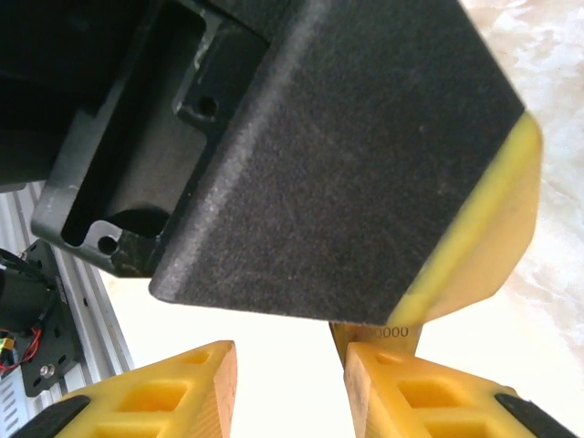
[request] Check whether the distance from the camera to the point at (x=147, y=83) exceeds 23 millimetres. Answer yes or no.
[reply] yes
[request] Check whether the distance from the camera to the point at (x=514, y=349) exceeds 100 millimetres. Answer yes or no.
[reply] yes
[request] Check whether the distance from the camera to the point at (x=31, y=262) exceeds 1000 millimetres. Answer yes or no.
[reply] no
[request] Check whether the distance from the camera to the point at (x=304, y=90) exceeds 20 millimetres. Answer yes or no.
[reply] yes
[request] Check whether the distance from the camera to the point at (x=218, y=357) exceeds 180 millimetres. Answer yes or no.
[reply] no
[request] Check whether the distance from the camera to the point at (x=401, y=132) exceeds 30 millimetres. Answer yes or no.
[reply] yes
